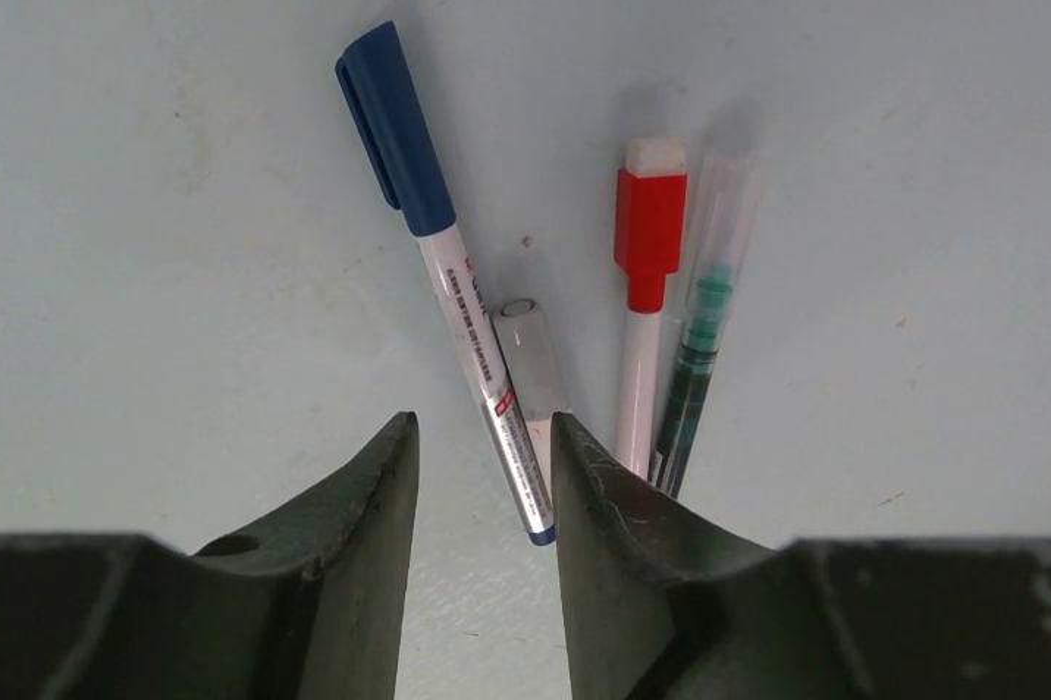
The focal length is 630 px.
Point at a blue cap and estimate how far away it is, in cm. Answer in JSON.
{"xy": [372, 68], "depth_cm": 12.2}
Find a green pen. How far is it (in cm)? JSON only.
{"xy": [730, 179], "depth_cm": 14.6}
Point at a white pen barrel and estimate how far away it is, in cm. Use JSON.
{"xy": [639, 366], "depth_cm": 16.4}
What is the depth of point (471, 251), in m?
0.151
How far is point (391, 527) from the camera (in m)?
0.104
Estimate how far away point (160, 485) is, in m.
0.167
